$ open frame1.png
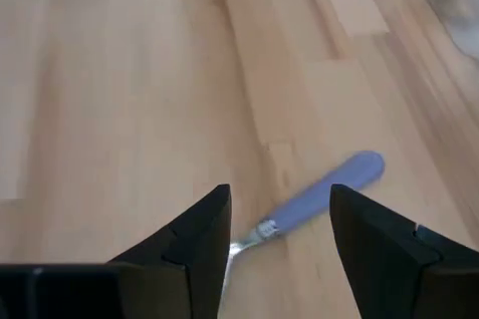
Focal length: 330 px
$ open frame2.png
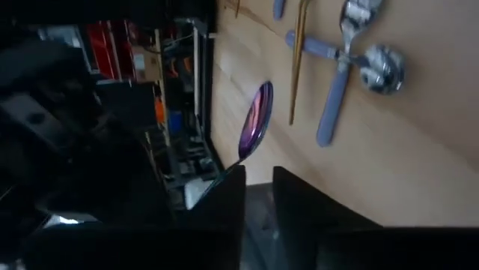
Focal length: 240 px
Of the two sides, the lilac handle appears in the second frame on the right.
